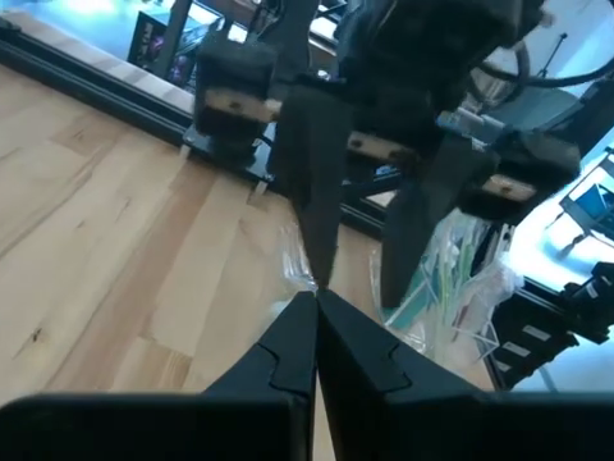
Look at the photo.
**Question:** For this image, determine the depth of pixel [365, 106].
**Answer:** 19.7 centimetres

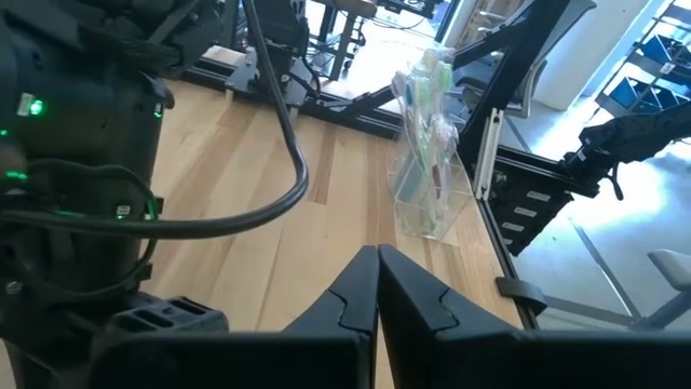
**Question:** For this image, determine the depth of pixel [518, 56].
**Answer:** 51.2 centimetres

